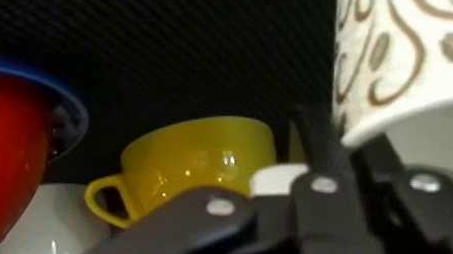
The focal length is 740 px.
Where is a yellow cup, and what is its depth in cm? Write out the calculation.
Pixel: (209, 151)
Endpoints: (85, 193), (272, 143)
Size in the image = sqrt((272 - 85)^2 + (193 - 143)^2) = 194 px
Real size: about 11.2 cm
Distance = focal length * real size / size in the image = 740 * 11.2 / 194 = 42.7 cm
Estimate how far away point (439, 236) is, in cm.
10.8
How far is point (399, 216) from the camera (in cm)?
12.3
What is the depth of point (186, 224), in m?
0.115
